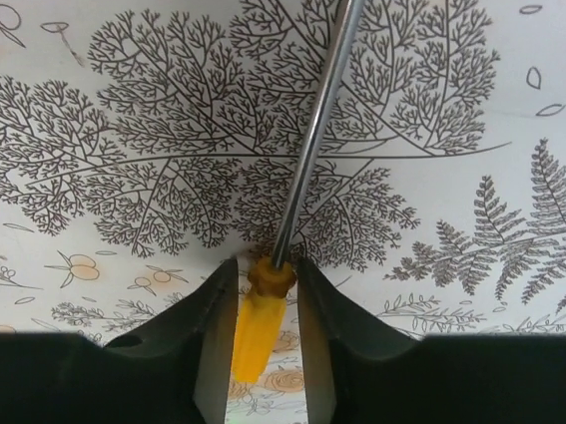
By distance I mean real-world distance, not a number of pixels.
From pixel (356, 311) to pixel (392, 178) it is 4.9 centimetres.
The estimated depth of pixel (33, 283) from the camera is 15.5 centimetres.
In this image, the depth of pixel (152, 264) is roughly 14.9 centimetres.
Measured from the camera, pixel (392, 178) is 12.5 centimetres away.
